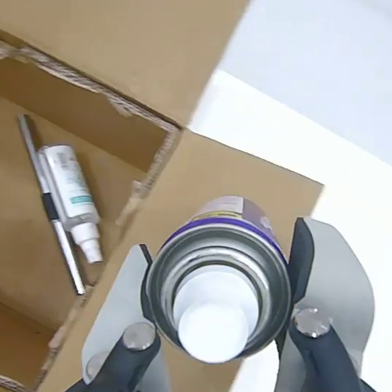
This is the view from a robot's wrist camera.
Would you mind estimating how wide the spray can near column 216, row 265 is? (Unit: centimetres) 4.2
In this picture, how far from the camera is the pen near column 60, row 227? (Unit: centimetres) 39.5
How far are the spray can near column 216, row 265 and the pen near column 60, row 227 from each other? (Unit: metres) 0.356
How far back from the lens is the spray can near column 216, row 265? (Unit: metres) 0.096
